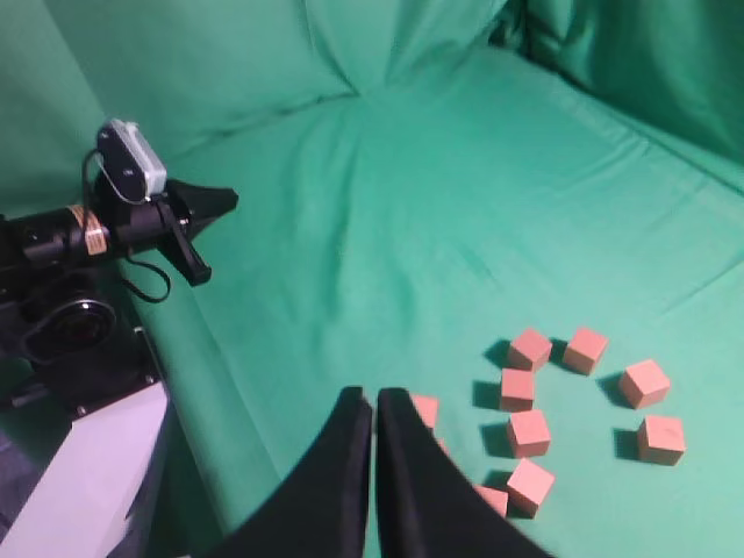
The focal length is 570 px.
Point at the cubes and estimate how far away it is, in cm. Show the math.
Location: (529, 434)
Edge pixels: (525, 412), (532, 455)
Apparent size = √((532 - 525)² + (455 - 412)²) = 44 px
Actual size ≈ 3.9 cm
Distance from the camera = focal length × actual size / apparent size = 570 × 3.9 / 44 = 50.5 cm
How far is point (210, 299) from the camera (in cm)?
67.9
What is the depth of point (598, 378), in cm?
57.4
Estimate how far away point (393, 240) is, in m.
0.730
